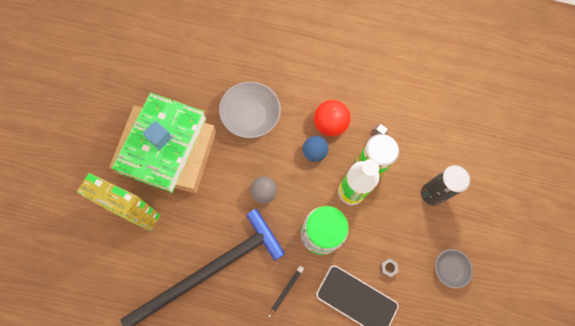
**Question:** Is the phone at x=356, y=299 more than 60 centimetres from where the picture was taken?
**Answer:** Yes.

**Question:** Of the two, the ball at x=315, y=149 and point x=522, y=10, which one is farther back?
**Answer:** Point x=522, y=10.

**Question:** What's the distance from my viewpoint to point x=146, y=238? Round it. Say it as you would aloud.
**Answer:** Eighty-nine centimetres.

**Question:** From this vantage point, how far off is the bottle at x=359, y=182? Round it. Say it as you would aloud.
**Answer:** Eighty centimetres.

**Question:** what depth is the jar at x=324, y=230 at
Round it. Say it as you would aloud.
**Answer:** Eighty-two centimetres.

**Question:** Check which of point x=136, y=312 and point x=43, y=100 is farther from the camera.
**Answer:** Point x=43, y=100.

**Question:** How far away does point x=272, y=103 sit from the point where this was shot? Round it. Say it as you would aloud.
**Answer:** Ninety-eight centimetres.

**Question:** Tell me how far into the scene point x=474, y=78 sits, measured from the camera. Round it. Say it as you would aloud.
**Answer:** One hundred five centimetres.

